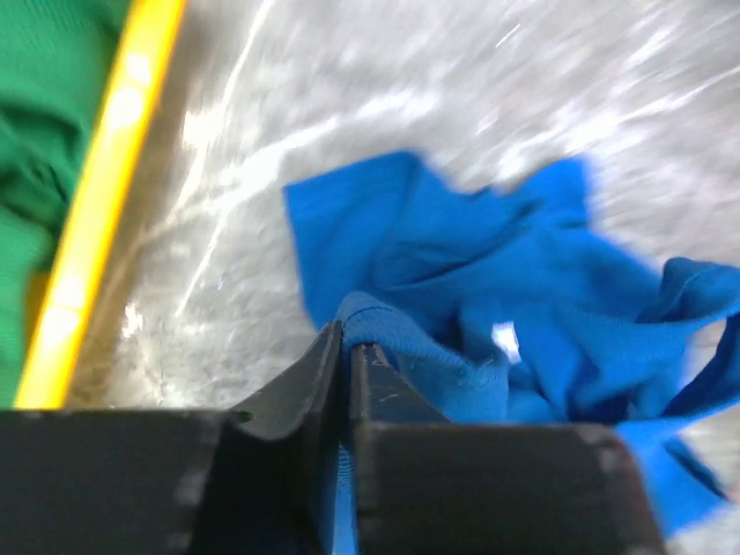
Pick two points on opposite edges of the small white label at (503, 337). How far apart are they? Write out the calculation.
Actual span ≈ 2.4 cm
Endpoints: (500, 323), (510, 362)
Span in pixels = √((510 - 500)² + (362 - 323)²) = 40 px
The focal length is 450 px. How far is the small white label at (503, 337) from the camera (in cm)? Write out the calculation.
Depth = focal length × actual span / span in pixels = 450 × 2.4 / 40 = 27.0 cm
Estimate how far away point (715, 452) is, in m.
0.36
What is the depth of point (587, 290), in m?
0.27
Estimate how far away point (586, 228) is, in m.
0.27
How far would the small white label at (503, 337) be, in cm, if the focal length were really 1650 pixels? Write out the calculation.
Depth = focal length × actual span / span in pixels = 1650 × 2.4 / 40 = 99.0 cm
